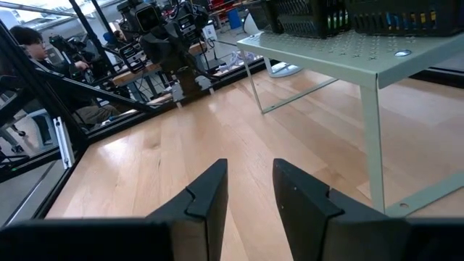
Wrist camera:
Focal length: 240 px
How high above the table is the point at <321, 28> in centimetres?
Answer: Its height is 16.4 centimetres.
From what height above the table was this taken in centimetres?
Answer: It's 22.2 centimetres up.
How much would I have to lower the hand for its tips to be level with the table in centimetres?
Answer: The drop is 15.3 centimetres.
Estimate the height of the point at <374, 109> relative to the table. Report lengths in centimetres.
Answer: It's 12.5 centimetres up.
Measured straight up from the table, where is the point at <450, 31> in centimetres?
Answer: Its height is 15.8 centimetres.
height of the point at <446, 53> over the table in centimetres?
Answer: It's 14.6 centimetres up.
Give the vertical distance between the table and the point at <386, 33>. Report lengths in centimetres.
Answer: Its height is 15.5 centimetres.
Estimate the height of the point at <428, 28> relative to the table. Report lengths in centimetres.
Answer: Its height is 16.0 centimetres.
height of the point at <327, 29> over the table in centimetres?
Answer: It's 16.1 centimetres up.
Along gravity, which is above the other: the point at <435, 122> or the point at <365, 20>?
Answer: It's the point at <365, 20>.
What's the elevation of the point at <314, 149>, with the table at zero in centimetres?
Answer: It's 0.0 centimetres up.
